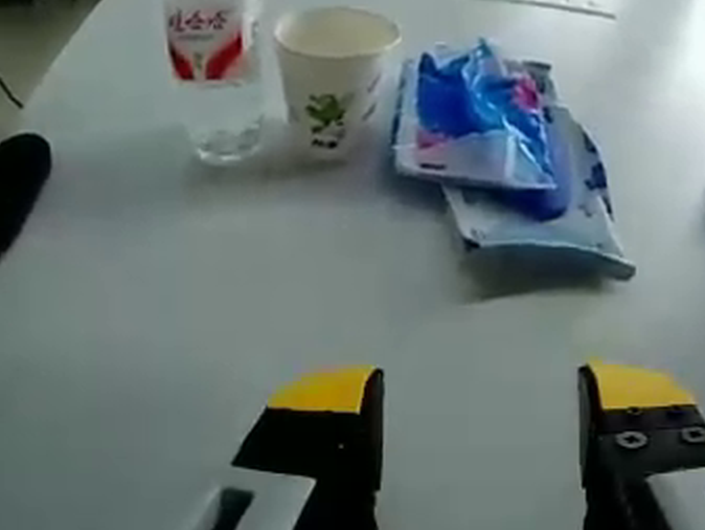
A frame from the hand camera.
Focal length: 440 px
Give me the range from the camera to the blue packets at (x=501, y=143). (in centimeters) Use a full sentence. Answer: The range from the camera to the blue packets at (x=501, y=143) is 22.3 cm.
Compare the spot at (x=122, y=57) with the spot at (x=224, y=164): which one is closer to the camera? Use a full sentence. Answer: From the camera's viewpoint, the closer of the spot at (x=122, y=57) and the spot at (x=224, y=164) is the spot at (x=224, y=164).
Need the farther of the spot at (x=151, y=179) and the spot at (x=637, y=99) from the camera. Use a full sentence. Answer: Between the spot at (x=637, y=99) and the spot at (x=151, y=179), the one that lies farther from the camera is the spot at (x=637, y=99).
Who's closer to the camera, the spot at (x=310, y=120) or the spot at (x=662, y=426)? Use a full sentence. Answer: Of the spot at (x=310, y=120) and the spot at (x=662, y=426), the camera is closer to the spot at (x=662, y=426).
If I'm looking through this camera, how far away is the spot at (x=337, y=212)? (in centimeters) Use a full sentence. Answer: The range from the camera to the spot at (x=337, y=212) is 25.6 cm.
